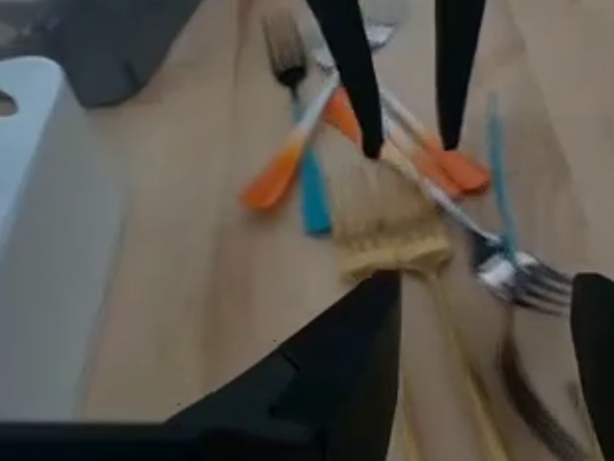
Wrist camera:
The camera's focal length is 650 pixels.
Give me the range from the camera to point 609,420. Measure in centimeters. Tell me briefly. Looks like 8.5 cm.
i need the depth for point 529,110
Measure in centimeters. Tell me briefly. I'd say 34.7 cm.
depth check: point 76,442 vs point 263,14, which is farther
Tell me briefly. Point 263,14 is deeper.
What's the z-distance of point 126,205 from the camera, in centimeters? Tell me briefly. 37.5 cm from the camera.
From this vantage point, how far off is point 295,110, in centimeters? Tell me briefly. Close to 39.1 cm.
